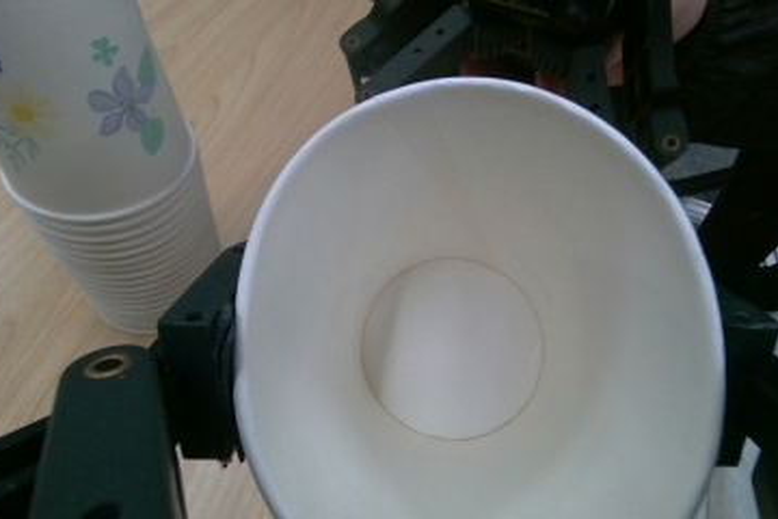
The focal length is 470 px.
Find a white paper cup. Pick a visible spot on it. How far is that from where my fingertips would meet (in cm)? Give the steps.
Where the fingertips would meet: pixel (431, 291), depth ≈ 11.4 cm
White paper cup: pixel (478, 373), depth ≈ 11.5 cm
Ahead = object depth - fingertip depth = 11.5 - 11.4 = 0.1 cm
Right of the fingertips ≈ 1.2 cm
Down from the fingertips ≈ 2.0 cm
Total distance = sqrt(ahead^2 + right^2 + down^2) = sqrt(0.1^2 + 1.2^2 + 2.0^2) = 2.3 cm
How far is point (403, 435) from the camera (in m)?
0.109
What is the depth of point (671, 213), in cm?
7.1
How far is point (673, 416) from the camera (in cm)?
7.2
